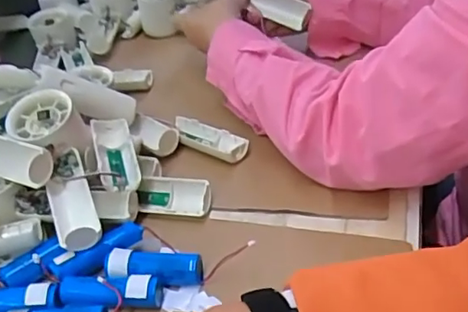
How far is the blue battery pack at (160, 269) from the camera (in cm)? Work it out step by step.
Opposite edges: (104, 265), (203, 271)
Real size: about 7.6 cm
Size in pixels = sqrt((203 - 104)^2 + (271 - 265)^2) = 99 px
Focal length: about 560 px
Depth = focal length * real size / size in pixels = 560 * 7.6 / 99 = 43.0 cm
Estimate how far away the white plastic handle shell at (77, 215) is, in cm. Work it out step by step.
Opposite edges: (56, 178), (76, 252)
Real size: about 6.1 cm
Size in pixels = sqrt((76 - 56)^2 + (252 - 178)^2) = 77 px
Depth = focal length * real size / size in pixels = 560 * 6.1 / 77 = 44.4 cm
